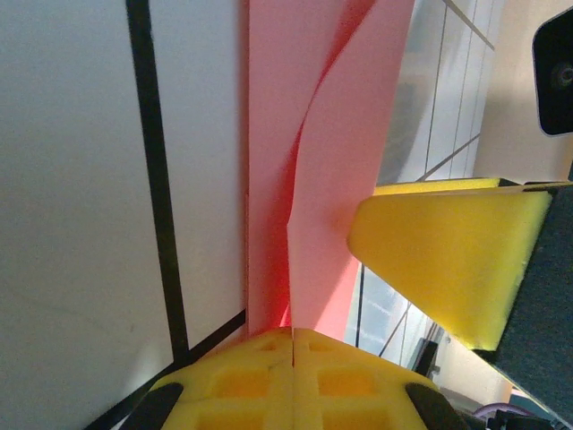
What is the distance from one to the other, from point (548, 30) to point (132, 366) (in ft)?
0.545

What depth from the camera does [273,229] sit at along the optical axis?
88 mm

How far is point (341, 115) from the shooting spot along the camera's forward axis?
3.77 inches

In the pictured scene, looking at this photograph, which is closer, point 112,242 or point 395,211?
point 112,242

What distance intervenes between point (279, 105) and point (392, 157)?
3.83 inches

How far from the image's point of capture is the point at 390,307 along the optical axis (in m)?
0.217

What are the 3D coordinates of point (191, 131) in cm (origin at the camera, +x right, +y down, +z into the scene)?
(-1.7, -1.5, 6.3)

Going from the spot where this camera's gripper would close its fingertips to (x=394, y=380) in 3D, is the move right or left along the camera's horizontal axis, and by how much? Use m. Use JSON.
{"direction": "right", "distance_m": 0.019}

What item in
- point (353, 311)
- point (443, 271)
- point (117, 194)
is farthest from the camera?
point (353, 311)

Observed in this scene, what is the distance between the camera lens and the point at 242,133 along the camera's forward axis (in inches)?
2.93

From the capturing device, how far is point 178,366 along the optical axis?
0.072 m

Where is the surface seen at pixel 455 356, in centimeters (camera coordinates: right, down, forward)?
(31.1, 25.5, 64.1)

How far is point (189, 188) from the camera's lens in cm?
6.5

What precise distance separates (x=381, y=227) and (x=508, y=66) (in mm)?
517

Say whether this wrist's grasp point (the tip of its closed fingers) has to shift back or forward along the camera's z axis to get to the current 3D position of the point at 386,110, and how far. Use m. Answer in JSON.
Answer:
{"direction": "forward", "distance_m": 0.019}

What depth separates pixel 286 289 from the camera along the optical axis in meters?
0.097

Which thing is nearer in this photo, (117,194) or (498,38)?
(117,194)

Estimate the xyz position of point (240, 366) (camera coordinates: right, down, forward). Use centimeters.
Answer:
(-0.9, 3.0, 7.1)

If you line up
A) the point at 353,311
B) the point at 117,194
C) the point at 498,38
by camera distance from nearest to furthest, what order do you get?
the point at 117,194
the point at 353,311
the point at 498,38

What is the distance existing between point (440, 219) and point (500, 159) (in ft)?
1.699

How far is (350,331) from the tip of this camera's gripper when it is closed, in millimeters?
74

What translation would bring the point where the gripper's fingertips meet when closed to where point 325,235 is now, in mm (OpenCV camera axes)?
(10, -29, 5)

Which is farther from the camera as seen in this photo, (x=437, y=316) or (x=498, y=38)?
(x=498, y=38)

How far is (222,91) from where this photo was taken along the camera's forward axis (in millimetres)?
68

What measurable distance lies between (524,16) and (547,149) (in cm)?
17.4

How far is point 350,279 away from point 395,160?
75 mm

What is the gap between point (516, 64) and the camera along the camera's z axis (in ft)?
1.533
